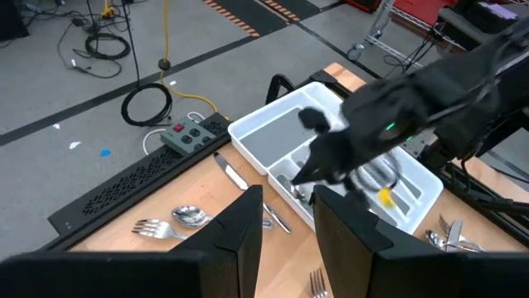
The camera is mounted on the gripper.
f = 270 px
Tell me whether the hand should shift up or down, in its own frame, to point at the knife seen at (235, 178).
down

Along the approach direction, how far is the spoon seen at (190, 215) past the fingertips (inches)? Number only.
11.8

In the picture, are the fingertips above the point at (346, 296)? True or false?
True.

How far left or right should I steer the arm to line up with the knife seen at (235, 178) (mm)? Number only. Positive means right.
-73

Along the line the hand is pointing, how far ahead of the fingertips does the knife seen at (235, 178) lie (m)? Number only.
0.386

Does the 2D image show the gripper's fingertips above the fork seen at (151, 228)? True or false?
True.

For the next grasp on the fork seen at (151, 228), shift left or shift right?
left

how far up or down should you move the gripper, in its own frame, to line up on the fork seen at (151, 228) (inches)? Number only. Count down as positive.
8.5

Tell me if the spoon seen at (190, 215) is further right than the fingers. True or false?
False.

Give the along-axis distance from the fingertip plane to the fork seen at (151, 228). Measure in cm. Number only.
27.9

